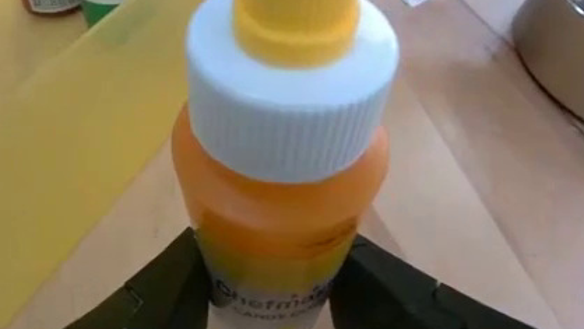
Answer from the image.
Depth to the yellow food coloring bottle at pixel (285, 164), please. ~5.8cm
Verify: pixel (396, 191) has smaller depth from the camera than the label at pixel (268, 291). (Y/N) N
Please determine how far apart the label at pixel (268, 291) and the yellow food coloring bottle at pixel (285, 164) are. ~3.3cm
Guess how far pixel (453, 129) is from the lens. ~18.6cm
